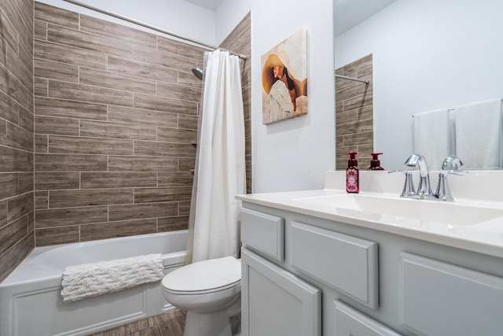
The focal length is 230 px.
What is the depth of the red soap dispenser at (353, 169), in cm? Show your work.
Edges: (352, 151), (352, 193)
Actual size: about 18.9 cm
Apparent size = 193 - 151 = 42 px
Distance from the camera = focal length * actual size / apparent size = 230 * 18.9 / 42 = 103.5 cm
